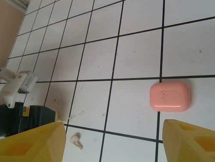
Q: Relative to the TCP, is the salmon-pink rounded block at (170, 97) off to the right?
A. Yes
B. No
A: A
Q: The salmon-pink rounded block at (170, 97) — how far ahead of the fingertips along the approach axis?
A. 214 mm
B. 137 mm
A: B
